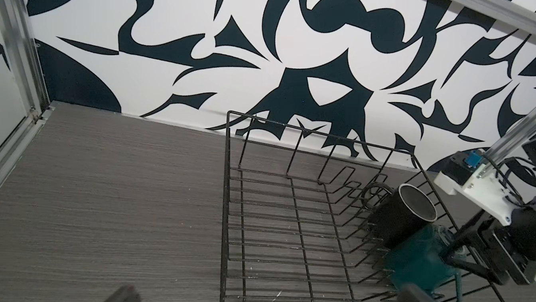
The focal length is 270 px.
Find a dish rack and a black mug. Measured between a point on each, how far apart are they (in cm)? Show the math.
Dish rack: pixel (304, 273), depth ≈ 45.9 cm
Black mug: pixel (405, 210), depth ≈ 48.5 cm
Gap in the image plane ≈ 21.0 cm
Depth gap = 48.5 - 45.9 = 2.6 cm
Total distance = √(gap in the image plane² + depth gap²) = √(21.0² + 2.6²) = 21.2 cm
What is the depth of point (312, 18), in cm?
51.0
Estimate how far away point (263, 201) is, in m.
0.540
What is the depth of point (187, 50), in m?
0.509
